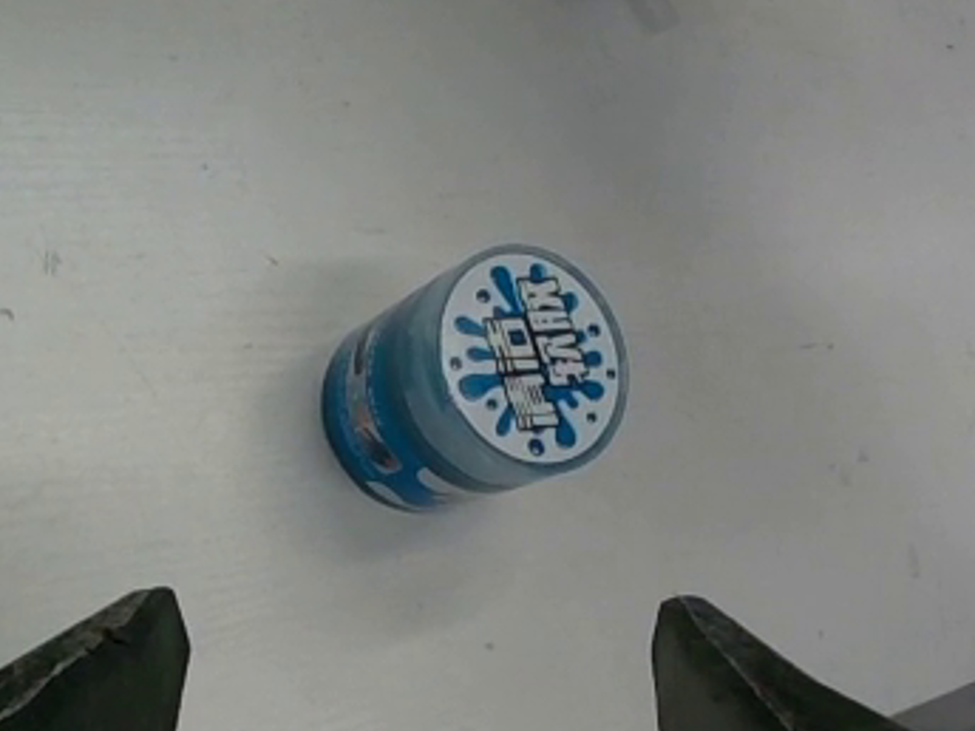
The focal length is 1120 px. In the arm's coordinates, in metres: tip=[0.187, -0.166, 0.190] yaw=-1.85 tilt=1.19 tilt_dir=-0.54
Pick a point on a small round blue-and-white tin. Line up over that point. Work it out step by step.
Small round blue-and-white tin: at (486, 383)
Spot straight below the gripper: (80, 681)
Error right in the image: about 0.079 m
Error up in the image: about 0.076 m
Image right, in the arm's axes = (cos(yaw), sin(yaw)) = (cos(-1.85), sin(-1.85)) = (-0.276, -0.961)
Image up, in the arm's axes = (-sin(yaw), cos(yaw)) = (0.961, -0.276)
Move = error right * image right + error up * image up = 0.079 * (-0.276, -0.961) + 0.076 * (0.961, -0.276) = (0.051, -0.097) m
Target = tip + move = (0.187, -0.166) + (0.051, -0.097) = (0.238, -0.263) m
Distance to move = sqrt(0.051^2 + (-0.097)^2) = 0.110 m
Already lined up (within 0.02 m)? 0.110 >= 0.02, so no
